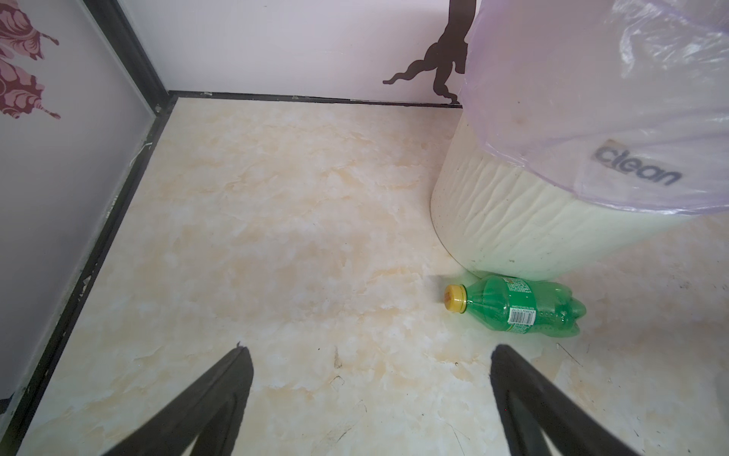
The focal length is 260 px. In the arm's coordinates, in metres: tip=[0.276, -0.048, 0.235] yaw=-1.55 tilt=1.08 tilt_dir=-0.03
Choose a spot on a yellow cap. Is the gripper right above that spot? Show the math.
Yellow cap: at (454, 298)
Going straight down, the gripper lands at: (348, 393)
Offset right in the picture ≈ 0.122 m
Offset up in the picture ≈ 0.086 m
Picture right, in the arm's axes = (cos(yaw), sin(yaw)) = (cos(-1.55), sin(-1.55)) = (0.021, -1.000)
Picture up, in the arm's axes = (-sin(yaw), cos(yaw)) = (1.000, 0.021)
Move = offset right · picture right + offset up · picture up = 0.122 · (0.021, -1.000) + 0.086 · (1.000, 0.021) = (0.089, -0.120) m
Goal = tip + move = (0.276, -0.048) + (0.089, -0.120) = (0.365, -0.168) m
Distance to move = √(0.089² + (-0.120)²) = 0.149 m
Lined up (within 0.02 m)? 0.149 ≥ 0.02, so no
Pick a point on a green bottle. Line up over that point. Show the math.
Green bottle: at (520, 306)
Going straight down, the gripper lands at: (348, 393)
Offset right in the picture ≈ 0.193 m
Offset up in the picture ≈ 0.074 m
Picture right, in the arm's axes = (cos(yaw), sin(yaw)) = (cos(-1.55), sin(-1.55)) = (0.021, -1.000)
Picture up, in the arm's axes = (-sin(yaw), cos(yaw)) = (1.000, 0.021)
Move = offset right · picture right + offset up · picture up = 0.193 · (0.021, -1.000) + 0.074 · (1.000, 0.021) = (0.078, -0.191) m
Goal = tip + move = (0.276, -0.048) + (0.078, -0.191) = (0.354, -0.239) m
Distance to move = √(0.078² + (-0.191)²) = 0.206 m
Lined up before moving (within 0.02 m)? 0.206 ≥ 0.02, so no
